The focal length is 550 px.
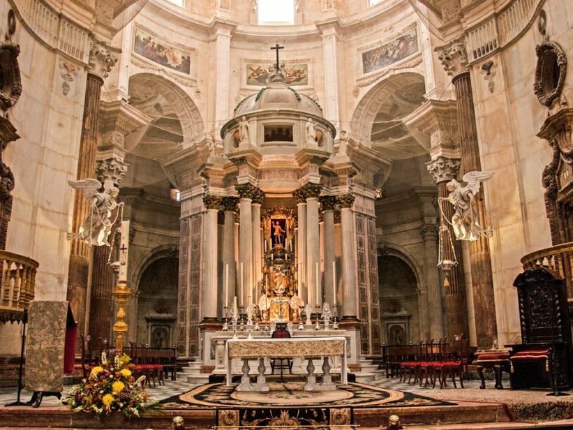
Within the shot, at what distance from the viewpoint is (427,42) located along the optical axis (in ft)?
61.7

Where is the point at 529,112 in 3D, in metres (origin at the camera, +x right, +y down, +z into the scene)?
(5.09, -2.14, 11.62)

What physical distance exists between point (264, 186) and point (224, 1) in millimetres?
9895

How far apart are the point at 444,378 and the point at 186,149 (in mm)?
13363

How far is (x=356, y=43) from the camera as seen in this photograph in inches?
855

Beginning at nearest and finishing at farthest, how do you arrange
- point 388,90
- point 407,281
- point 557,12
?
point 557,12 → point 388,90 → point 407,281

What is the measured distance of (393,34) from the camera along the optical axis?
20618 mm

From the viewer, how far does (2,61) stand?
1021 centimetres

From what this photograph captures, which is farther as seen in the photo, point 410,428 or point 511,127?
point 511,127

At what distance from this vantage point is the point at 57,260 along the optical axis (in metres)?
11.3

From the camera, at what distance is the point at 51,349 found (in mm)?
6742

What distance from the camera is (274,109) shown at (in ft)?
53.5

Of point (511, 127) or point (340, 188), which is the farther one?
point (340, 188)

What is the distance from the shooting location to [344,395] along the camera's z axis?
26.8 ft

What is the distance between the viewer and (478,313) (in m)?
11.9

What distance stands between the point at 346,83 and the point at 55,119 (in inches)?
489

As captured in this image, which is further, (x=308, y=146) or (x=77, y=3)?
(x=308, y=146)

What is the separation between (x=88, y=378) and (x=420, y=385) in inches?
262

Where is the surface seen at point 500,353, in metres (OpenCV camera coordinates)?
(3.68, 2.38, 9.50)

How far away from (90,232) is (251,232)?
531cm

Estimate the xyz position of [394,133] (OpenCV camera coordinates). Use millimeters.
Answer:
(4687, -3521, 24022)

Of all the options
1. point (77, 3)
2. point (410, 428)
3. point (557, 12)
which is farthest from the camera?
point (77, 3)

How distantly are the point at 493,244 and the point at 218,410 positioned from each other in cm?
783
